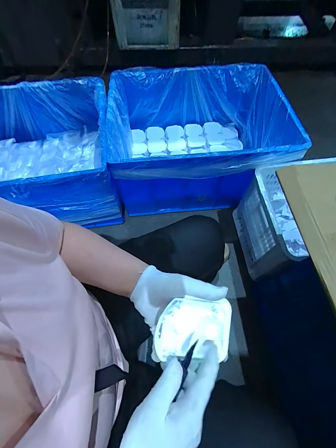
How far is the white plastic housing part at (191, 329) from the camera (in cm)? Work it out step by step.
Opposite edges: (155, 329), (230, 329)
True size ≈ 9.9 cm
Size in pixels = 230 − 155 = 75 px
Focal length ≈ 210 px
Depth = focal length × true size / size in pixels = 210 × 9.9 / 75 = 27.7 cm
